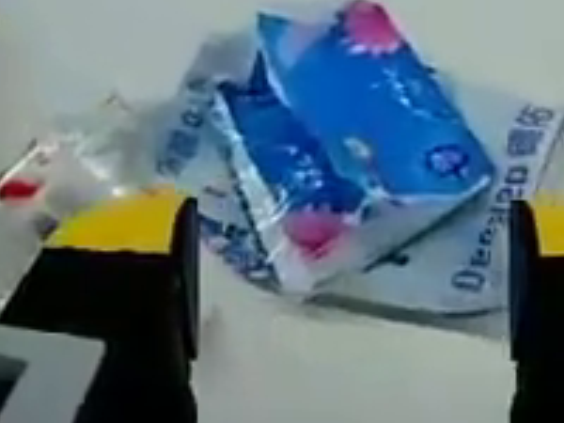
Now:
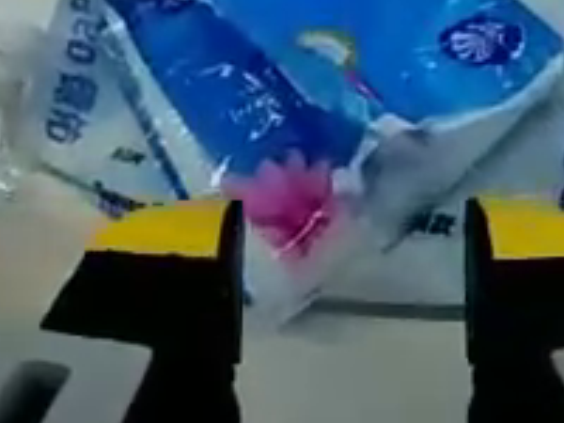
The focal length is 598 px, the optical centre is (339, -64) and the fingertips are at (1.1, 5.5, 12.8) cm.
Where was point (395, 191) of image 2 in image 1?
[377, 235]
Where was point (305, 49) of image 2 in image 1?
[344, 146]
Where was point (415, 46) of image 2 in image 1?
[409, 156]
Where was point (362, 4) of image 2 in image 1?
[383, 125]
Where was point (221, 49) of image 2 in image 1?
[291, 136]
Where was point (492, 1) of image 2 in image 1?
[461, 137]
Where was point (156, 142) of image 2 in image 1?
[238, 186]
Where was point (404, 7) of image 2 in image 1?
[408, 131]
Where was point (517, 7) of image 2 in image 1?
[474, 143]
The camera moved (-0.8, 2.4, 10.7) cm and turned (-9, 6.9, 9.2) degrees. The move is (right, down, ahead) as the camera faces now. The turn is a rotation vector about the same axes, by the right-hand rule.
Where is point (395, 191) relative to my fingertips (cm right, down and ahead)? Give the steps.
In image 1: (377, 235)
Lens distortion: too large to triangulate
Estimated depth ≈ 12.0 cm
Right of the camera ≈ 1.2 cm
Down from the camera ≈ 5.5 cm
From the fingertips = (right, down, depth) - fingertips = (1.2, 5.5, 12.0) - (1.1, 5.5, 12.8) = (0.1, 0.0, -0.8) cm
Would closing now pinch that exact spot? yes
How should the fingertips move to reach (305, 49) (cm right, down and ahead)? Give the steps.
In image 1: (344, 146)
Lens distortion: small
Without the rotation = (344, 146) rotated by (9, -6.9, -9.2) degrees = (298, 48)
Disparity in x = 298 - 305 = -7 px, too small to triangulate
Estimated depth ≈ 15.0 cm
Right of the camera = (x - centre x) * depth / focal length = (305 - 339) * 15.0 / 598 = -0.9 cm
Down from the camera = (y - centre y) * depth / focal length = (49 - (-64)) * 15.0 / 598 = 2.8 cm
From the fingertips = (right, down, depth) - fingertips = (-0.9, 2.8, 15.0) - (1.1, 5.5, 12.8) = (-2.0, -2.7, 2.2) cm
Would closing now pinch that exact spot? no
